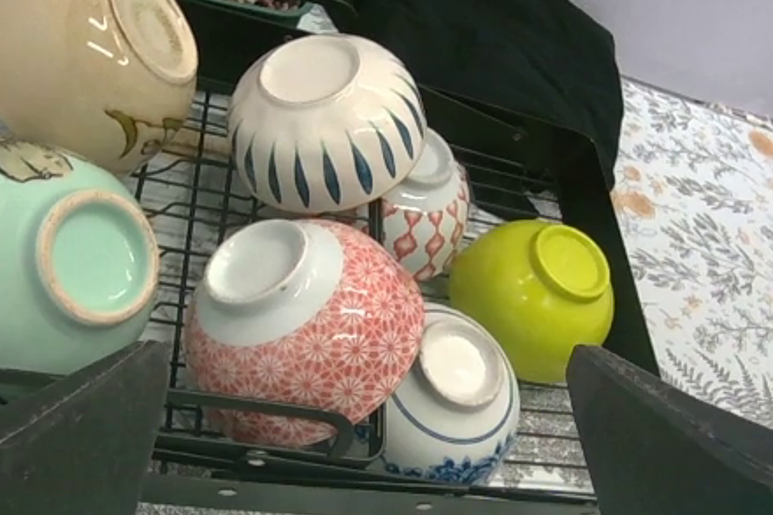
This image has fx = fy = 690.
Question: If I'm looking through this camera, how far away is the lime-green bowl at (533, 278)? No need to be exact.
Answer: 41 centimeters

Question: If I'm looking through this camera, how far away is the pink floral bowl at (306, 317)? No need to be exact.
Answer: 28 centimeters

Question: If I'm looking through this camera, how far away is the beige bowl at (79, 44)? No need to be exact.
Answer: 30 centimeters

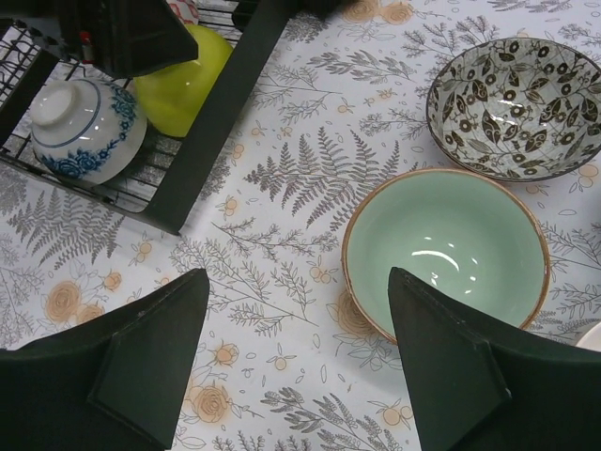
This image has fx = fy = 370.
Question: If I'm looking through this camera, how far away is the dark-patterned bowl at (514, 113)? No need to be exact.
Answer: 29 centimeters

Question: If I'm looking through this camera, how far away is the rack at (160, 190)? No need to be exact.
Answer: 29 centimeters

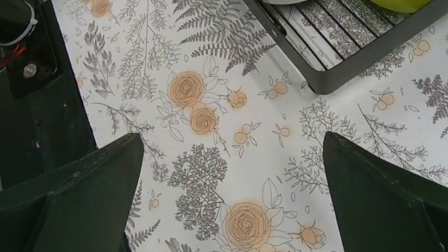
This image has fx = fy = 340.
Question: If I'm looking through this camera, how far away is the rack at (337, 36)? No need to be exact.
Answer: 33 centimeters

